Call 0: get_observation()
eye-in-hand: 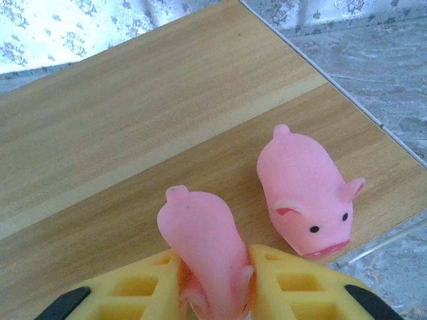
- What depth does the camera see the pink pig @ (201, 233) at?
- 7.4 cm
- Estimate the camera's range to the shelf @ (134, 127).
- 15.1 cm
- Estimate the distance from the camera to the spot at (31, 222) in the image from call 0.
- 12.9 cm
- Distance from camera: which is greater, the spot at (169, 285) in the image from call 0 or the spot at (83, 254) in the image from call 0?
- the spot at (83, 254) in the image from call 0
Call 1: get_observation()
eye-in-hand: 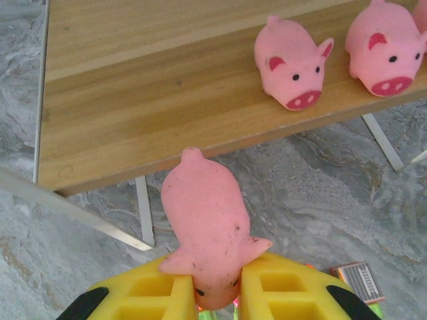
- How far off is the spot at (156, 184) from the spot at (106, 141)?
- 16.6 cm
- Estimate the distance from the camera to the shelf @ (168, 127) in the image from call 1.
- 14.1 cm
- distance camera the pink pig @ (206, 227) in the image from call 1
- 7.4 cm
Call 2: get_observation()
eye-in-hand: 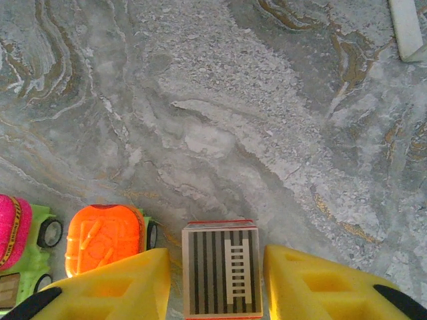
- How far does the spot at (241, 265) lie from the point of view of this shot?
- 8.5 cm
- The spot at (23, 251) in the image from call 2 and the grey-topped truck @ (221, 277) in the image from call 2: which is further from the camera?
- the spot at (23, 251) in the image from call 2
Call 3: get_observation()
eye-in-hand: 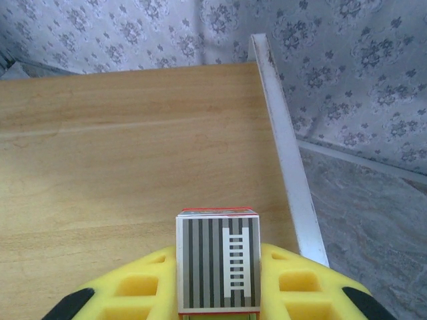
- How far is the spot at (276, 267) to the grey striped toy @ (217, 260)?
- 1.7 cm
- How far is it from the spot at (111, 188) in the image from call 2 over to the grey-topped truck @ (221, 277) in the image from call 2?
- 7.3 cm
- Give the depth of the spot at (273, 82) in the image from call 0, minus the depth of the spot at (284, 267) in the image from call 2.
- 7.9 cm
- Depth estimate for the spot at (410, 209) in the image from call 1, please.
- 26.3 cm
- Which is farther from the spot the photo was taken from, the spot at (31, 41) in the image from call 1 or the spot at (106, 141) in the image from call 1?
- the spot at (31, 41) in the image from call 1
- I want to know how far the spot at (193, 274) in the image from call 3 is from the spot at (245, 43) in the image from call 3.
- 41.9 cm
